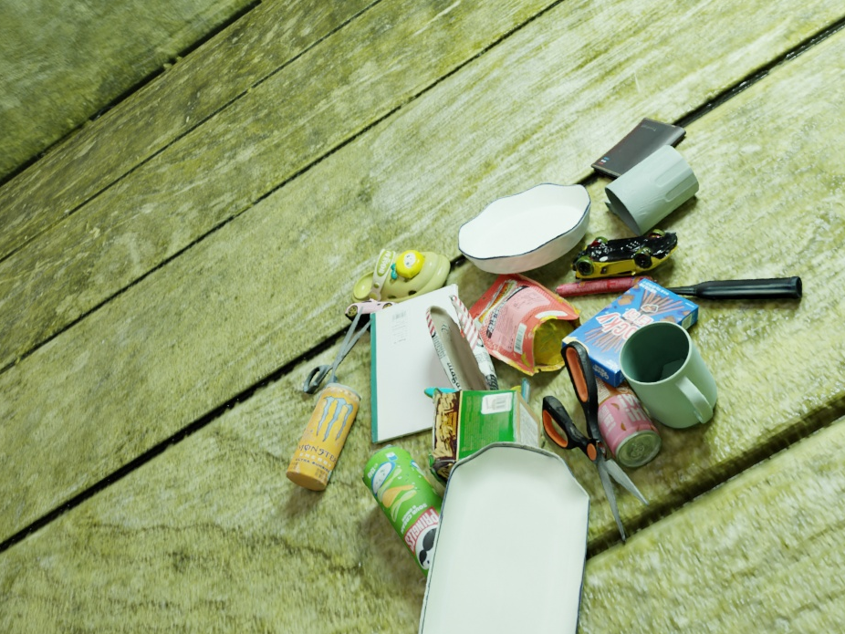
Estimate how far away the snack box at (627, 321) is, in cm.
100.6
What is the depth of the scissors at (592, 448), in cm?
94.5
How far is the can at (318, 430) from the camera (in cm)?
118.5
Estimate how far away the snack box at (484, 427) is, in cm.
99.8
